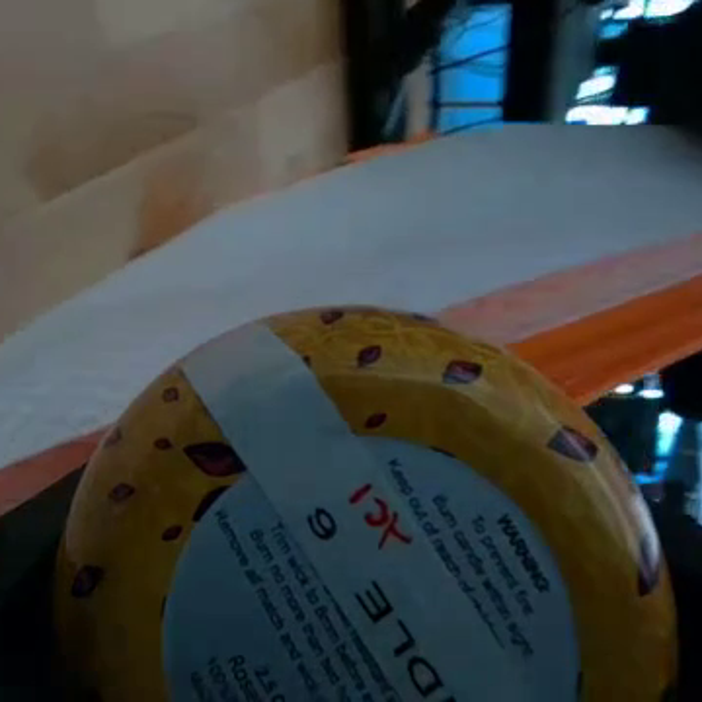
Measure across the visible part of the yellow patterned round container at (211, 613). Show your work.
Actual size ≈ 6.1 cm
Opposite edges: (73, 505), (642, 505)
Apparent size = 642 - 73 = 569 px
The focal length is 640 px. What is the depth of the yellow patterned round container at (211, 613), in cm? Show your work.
Distance = focal length * actual size / apparent size = 640 * 6.1 / 569 = 6.9 cm
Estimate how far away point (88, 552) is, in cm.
6.8
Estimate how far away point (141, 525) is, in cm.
6.8
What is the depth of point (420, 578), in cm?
6.3
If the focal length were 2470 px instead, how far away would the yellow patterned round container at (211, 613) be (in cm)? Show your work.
Distance = focal length * actual size / apparent size = 2470 * 6.1 / 569 = 26.5 cm
